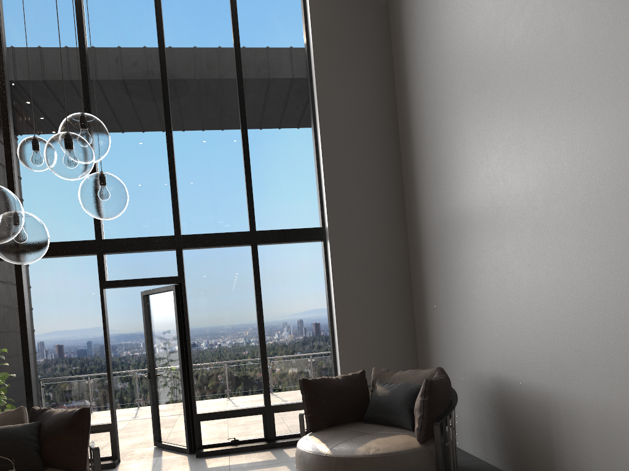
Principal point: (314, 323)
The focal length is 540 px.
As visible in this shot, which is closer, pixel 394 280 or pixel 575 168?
pixel 575 168

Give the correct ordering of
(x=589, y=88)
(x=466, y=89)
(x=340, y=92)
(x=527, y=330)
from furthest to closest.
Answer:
(x=340, y=92) > (x=466, y=89) > (x=527, y=330) > (x=589, y=88)

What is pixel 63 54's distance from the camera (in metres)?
6.03

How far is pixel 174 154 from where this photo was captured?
6128 millimetres

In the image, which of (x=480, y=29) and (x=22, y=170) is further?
(x=22, y=170)

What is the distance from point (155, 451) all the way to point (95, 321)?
5.64 feet

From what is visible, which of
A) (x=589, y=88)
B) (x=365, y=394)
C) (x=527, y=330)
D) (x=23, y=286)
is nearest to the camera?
(x=589, y=88)

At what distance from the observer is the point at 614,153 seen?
3.03m

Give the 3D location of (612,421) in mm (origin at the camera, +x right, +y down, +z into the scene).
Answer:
(1788, 593, 3224)

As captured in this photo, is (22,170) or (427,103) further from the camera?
(22,170)

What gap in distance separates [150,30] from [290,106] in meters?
1.79

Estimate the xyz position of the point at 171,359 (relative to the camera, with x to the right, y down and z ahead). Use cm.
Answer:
(-171, 43, 642)

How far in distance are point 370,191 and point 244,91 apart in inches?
75.2

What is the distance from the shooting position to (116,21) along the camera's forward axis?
613cm

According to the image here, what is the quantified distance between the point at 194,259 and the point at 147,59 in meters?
2.36

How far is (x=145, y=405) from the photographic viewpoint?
2306cm

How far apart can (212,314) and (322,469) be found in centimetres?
274

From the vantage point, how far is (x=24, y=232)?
2310 mm

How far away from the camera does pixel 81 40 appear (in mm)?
5963

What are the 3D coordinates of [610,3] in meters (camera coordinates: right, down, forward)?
(1.63, -1.76, 2.96)

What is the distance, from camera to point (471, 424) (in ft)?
16.8

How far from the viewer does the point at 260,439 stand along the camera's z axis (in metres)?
6.29

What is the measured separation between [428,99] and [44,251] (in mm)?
4337
